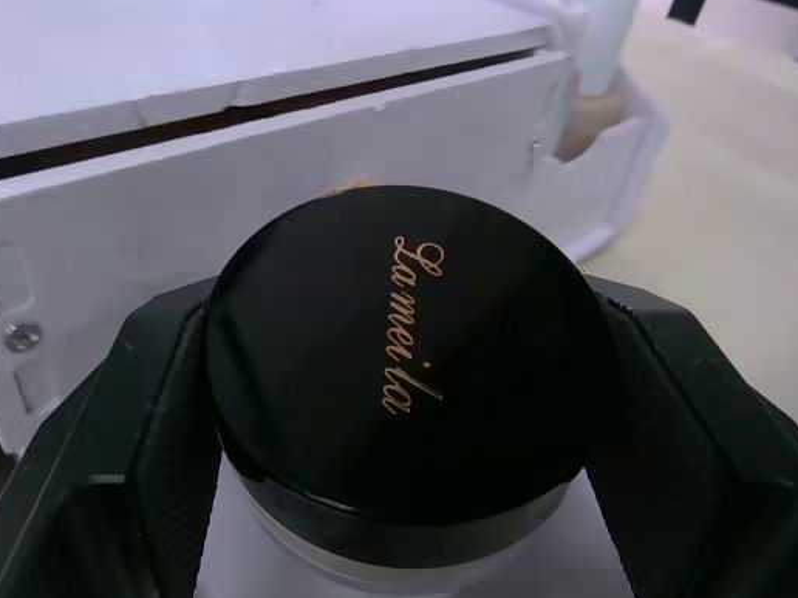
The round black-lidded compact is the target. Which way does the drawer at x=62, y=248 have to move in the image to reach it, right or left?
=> Right.
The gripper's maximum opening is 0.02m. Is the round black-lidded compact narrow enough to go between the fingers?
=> No.
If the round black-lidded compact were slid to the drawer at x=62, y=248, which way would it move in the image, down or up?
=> Up.
